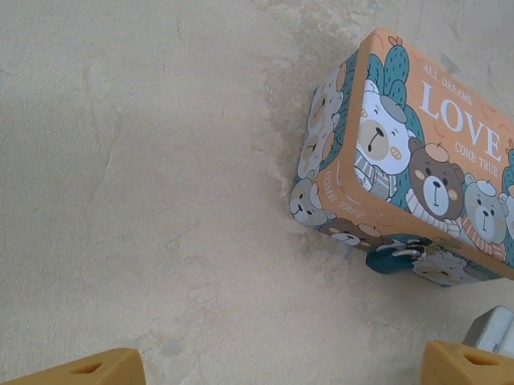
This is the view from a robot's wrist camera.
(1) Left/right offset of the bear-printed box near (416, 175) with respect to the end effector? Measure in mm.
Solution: right by 84mm
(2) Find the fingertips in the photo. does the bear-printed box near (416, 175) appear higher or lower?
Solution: higher
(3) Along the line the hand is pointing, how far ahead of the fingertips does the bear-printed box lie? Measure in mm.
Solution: 156mm
